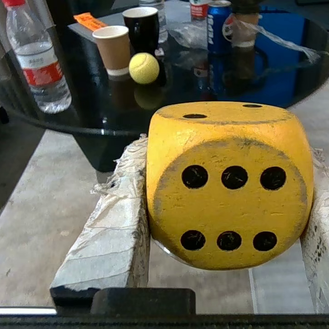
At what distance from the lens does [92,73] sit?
0.748 m

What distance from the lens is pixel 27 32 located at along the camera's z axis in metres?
0.525

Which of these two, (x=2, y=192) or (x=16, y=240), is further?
(x=2, y=192)

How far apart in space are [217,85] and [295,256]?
1.655 feet

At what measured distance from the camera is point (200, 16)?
82.0 centimetres

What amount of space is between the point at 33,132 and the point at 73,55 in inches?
25.68

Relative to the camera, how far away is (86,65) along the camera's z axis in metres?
0.800

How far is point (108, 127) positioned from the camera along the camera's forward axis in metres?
0.555

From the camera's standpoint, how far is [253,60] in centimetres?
71.7

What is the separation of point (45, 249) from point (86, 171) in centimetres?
33.4

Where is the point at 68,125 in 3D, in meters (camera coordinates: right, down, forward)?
(-0.180, -0.073, 0.579)

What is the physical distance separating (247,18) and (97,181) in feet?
2.366

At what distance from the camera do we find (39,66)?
1.819ft

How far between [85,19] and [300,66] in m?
0.751

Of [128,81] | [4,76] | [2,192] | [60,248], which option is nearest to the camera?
[128,81]

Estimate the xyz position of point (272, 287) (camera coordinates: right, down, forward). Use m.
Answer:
(0.271, 0.311, 0.715)

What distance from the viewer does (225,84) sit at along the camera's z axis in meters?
0.637

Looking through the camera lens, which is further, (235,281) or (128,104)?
(235,281)

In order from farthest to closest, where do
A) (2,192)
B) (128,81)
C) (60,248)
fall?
(2,192) → (60,248) → (128,81)

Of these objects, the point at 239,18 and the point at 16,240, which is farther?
the point at 16,240

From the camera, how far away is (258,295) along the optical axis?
706 mm

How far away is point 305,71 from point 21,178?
103.5 cm

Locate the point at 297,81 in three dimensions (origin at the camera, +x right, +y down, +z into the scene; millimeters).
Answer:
(290, -182, 618)
